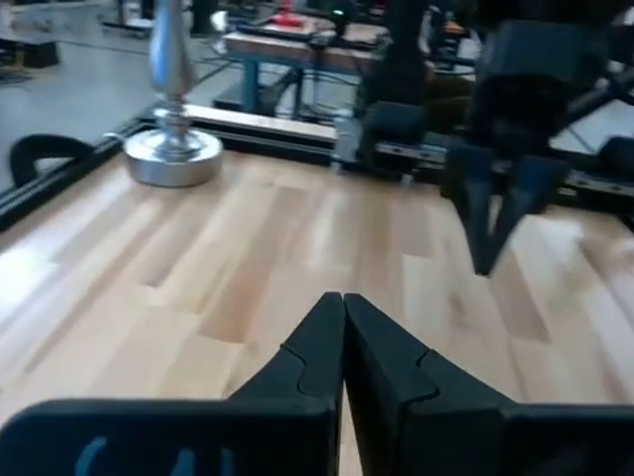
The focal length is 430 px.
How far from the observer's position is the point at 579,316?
421 mm

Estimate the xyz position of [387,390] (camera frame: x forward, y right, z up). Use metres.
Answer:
(0.067, 0.011, -0.024)

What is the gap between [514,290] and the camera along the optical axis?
17.60 inches

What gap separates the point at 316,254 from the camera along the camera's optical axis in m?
0.46

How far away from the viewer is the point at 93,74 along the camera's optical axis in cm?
388.1

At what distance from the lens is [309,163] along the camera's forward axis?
659 mm

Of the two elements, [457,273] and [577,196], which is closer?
[457,273]

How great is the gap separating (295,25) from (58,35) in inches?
150.19

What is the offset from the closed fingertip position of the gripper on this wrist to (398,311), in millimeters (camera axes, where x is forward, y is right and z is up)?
(288, 67, -48)

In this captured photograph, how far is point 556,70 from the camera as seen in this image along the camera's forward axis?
0.780 feet

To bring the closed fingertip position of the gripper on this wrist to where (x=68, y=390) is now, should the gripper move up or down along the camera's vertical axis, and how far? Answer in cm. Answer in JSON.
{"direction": "down", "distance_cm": 8.5}

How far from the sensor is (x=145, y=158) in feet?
1.76

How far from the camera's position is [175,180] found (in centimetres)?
54.1

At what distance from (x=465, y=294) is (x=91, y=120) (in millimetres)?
3189

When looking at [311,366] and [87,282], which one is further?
[87,282]

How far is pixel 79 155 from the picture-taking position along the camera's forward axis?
0.56 m

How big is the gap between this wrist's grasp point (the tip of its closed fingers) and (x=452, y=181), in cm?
21.0

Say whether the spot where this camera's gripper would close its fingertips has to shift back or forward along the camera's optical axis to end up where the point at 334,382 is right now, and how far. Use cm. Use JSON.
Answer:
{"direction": "back", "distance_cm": 4.7}

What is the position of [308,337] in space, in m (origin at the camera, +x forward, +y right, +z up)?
(0.078, -0.002, -0.018)

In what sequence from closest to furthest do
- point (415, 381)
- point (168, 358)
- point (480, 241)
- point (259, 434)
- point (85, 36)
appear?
point (259, 434)
point (415, 381)
point (480, 241)
point (168, 358)
point (85, 36)

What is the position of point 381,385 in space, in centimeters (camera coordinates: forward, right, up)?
(7.1, 1.1, -2.4)

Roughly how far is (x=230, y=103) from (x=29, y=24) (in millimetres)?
3477

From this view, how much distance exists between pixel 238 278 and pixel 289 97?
1.77 metres

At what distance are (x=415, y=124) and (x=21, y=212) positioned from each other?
417 millimetres

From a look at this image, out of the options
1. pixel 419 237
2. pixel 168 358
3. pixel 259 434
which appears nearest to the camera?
pixel 259 434

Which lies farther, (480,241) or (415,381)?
(480,241)

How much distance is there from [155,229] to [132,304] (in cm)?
12.0
